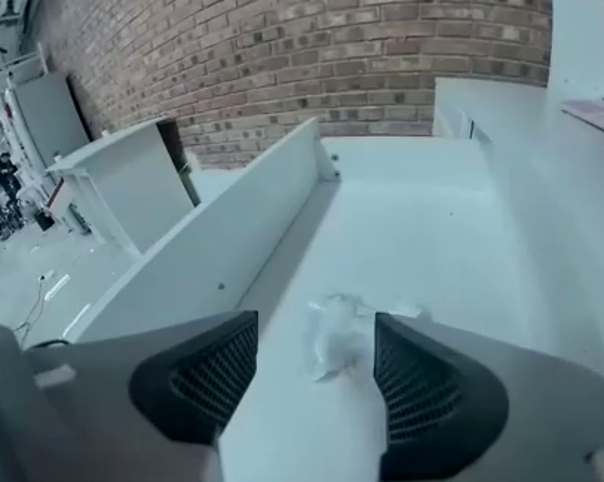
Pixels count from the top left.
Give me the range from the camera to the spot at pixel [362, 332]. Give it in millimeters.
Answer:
The camera is 184 mm from the spot at pixel [362, 332].
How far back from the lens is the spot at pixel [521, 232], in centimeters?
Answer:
17.6 cm from the camera.
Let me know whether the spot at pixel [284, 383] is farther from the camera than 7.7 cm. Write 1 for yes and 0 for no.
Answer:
1
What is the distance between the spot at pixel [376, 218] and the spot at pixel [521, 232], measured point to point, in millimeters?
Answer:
About 177 mm.
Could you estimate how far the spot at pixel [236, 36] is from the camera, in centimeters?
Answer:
It's 68.9 cm away.
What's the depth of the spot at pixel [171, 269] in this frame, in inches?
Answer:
6.2 in.
